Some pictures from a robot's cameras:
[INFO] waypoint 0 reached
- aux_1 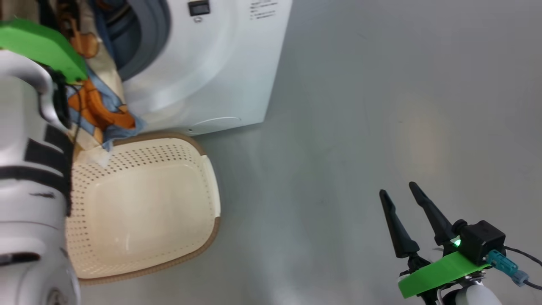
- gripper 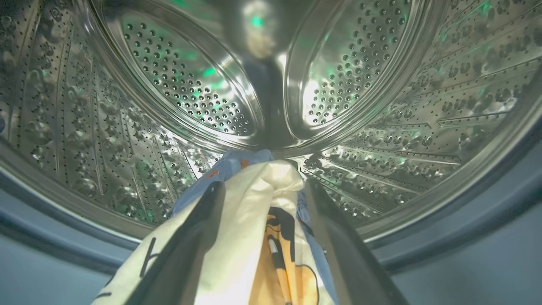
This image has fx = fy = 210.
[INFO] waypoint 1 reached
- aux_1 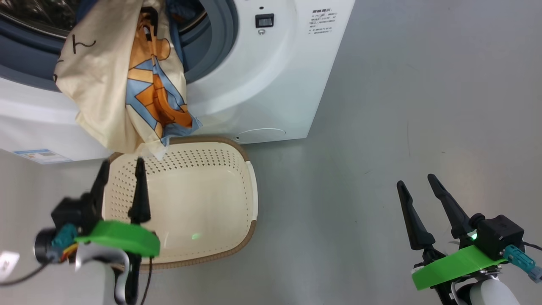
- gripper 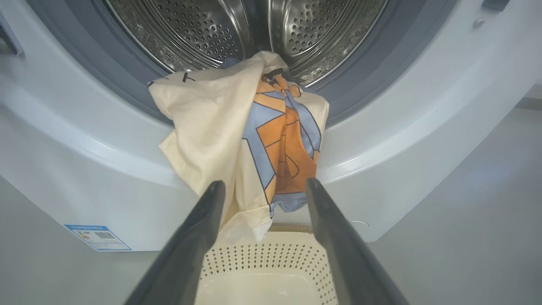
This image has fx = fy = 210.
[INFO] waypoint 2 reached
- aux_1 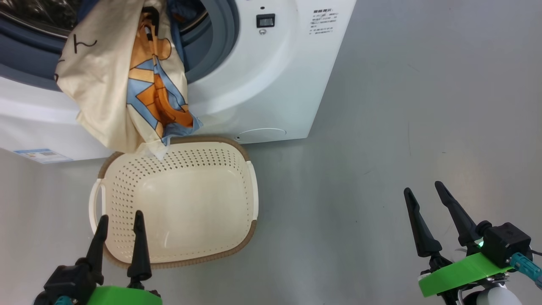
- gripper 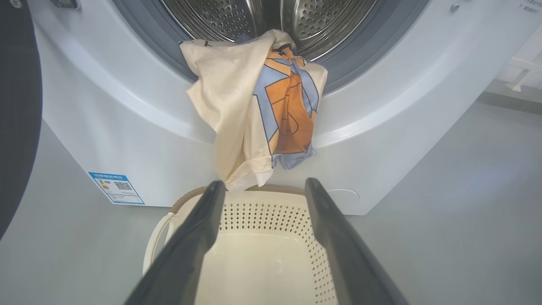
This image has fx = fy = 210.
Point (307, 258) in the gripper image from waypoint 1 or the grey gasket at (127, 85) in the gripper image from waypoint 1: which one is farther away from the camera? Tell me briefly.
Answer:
Point (307, 258) in the gripper image from waypoint 1.
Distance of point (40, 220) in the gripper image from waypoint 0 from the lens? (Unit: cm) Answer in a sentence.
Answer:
The camera is 13.7 centimetres from point (40, 220) in the gripper image from waypoint 0.
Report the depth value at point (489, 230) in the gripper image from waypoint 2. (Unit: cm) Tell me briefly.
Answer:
It's roughly 49.2 centimetres from the lens.
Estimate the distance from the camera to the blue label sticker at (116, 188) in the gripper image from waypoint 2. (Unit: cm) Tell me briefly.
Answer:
Roughly 40.3 centimetres from the viewpoint.
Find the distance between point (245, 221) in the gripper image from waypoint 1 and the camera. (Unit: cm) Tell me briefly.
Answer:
Approximately 22.9 centimetres.
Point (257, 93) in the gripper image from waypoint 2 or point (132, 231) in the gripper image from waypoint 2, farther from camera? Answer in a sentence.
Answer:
The more distant is point (132, 231) in the gripper image from waypoint 2.
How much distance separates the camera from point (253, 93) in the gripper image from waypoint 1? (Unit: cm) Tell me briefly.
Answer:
I'd estimate 20.5 centimetres.
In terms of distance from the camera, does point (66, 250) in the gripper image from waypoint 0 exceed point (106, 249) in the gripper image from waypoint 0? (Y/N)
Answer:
N
